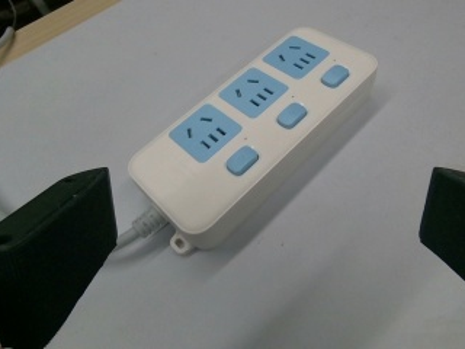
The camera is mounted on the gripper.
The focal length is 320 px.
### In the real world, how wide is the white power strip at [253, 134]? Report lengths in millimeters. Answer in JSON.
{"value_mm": 75}

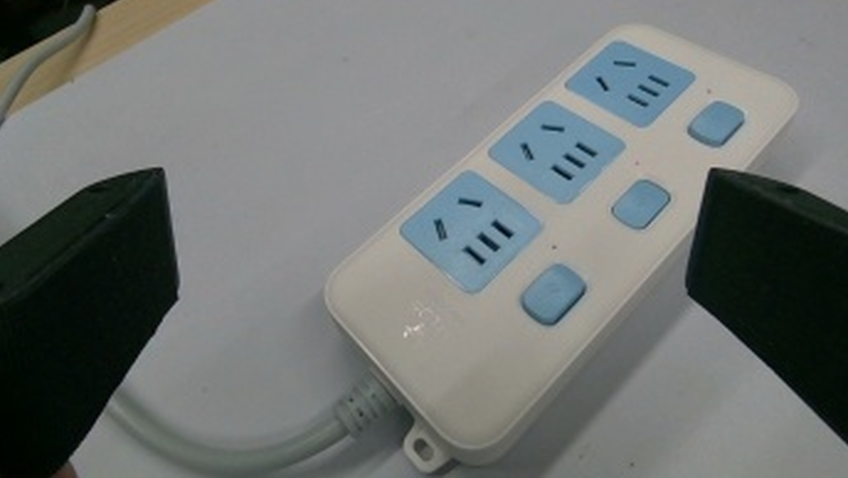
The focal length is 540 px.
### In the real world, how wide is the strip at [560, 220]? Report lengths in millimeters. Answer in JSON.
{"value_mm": 69}

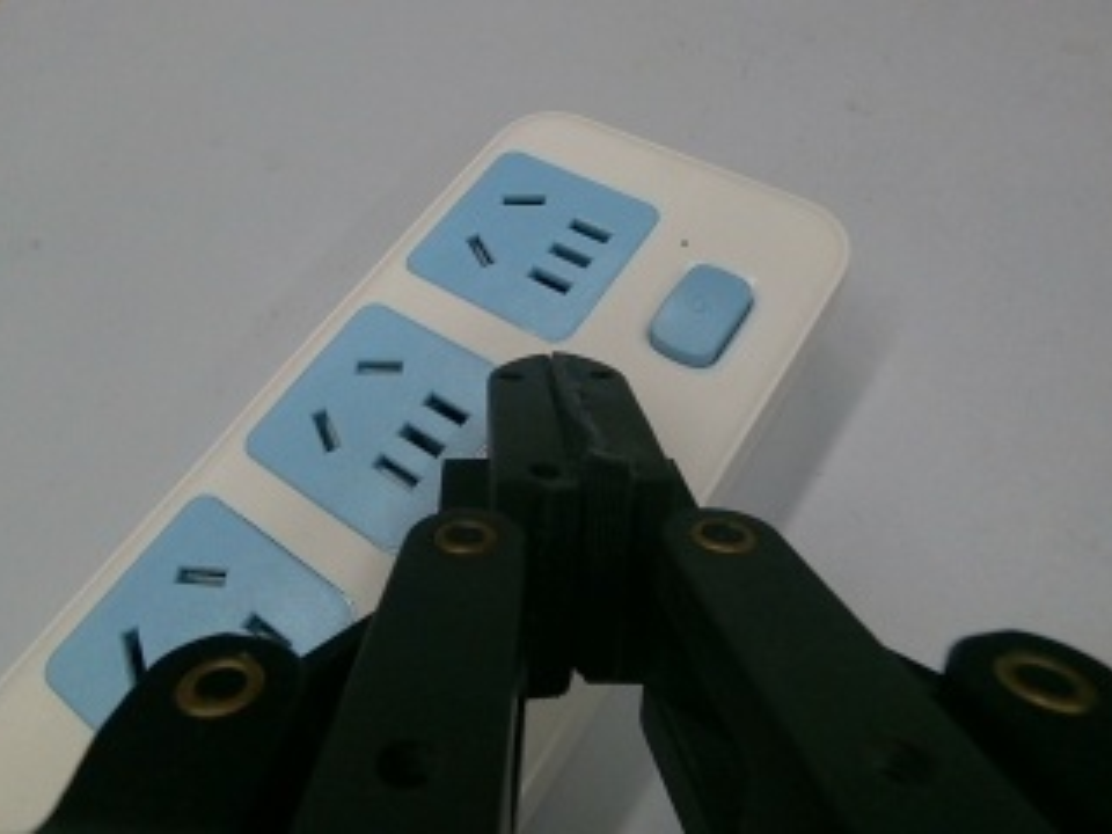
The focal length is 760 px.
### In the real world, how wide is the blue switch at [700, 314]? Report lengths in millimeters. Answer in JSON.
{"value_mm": 12}

